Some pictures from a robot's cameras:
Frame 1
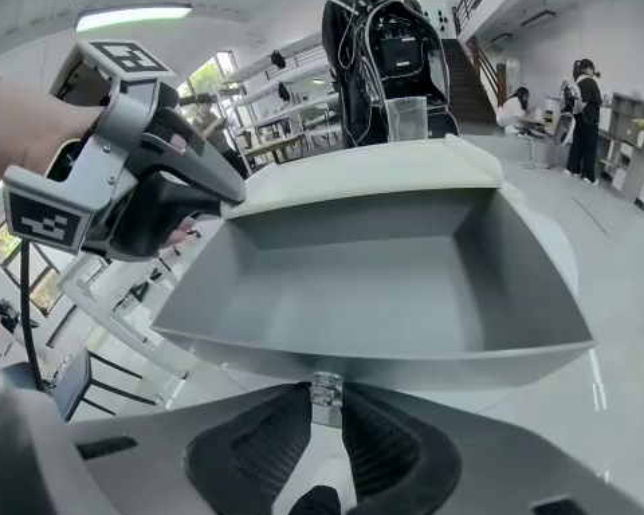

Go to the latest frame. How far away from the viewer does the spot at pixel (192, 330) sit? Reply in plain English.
The camera is 148 mm from the spot at pixel (192, 330).
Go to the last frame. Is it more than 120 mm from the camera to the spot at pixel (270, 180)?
Yep
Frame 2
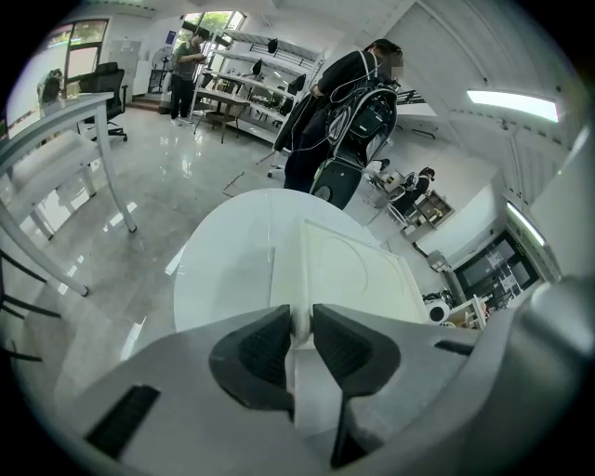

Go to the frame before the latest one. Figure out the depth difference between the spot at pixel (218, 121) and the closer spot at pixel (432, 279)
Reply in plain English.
Close to 2346 mm.
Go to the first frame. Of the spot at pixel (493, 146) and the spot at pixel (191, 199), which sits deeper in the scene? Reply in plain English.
The spot at pixel (493, 146) sits farther back.
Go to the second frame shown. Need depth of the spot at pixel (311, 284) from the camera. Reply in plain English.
Around 128 mm.
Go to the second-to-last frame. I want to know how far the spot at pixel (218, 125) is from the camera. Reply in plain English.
Depth: 2525 mm.
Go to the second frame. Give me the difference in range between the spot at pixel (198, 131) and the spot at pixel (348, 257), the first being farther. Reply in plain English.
Close to 1574 mm.
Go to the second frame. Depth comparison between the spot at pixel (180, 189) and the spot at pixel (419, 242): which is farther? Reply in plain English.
The spot at pixel (419, 242), by depth.
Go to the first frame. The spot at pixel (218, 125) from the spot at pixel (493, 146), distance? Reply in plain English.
approx 3931 mm
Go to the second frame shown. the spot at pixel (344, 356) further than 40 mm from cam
Yep
